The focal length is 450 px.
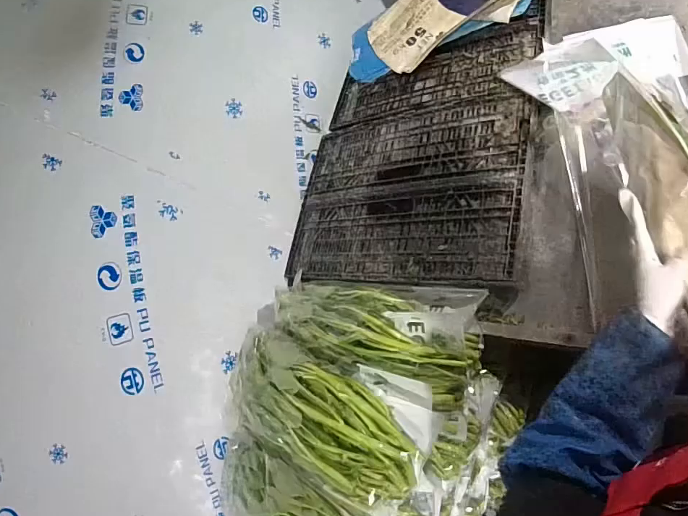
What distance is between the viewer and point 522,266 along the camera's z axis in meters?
0.709

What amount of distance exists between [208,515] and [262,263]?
61.3 centimetres

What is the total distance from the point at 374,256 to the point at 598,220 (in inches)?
17.86

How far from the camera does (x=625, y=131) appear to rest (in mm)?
502

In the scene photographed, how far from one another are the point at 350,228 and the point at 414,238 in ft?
0.616

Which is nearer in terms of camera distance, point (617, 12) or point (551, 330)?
point (551, 330)

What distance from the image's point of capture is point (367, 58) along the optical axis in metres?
1.162

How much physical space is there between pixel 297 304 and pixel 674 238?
719 millimetres

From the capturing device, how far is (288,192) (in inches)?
44.62

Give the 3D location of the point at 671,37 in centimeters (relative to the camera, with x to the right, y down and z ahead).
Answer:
(62.6, -46.8, 63.2)

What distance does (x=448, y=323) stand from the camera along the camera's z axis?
0.710m

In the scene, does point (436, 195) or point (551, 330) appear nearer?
point (551, 330)

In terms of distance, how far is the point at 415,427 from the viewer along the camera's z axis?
665 millimetres

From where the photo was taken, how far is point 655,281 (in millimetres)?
381

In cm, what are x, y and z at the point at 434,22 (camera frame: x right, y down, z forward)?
(20.7, -60.2, 100.1)

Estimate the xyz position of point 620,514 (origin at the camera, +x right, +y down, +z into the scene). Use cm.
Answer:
(17.8, 16.8, 21.4)

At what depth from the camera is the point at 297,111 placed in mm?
1181

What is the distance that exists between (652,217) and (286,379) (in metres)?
0.657

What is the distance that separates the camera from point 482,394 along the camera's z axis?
714 millimetres

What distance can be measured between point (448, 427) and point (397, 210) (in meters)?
0.446
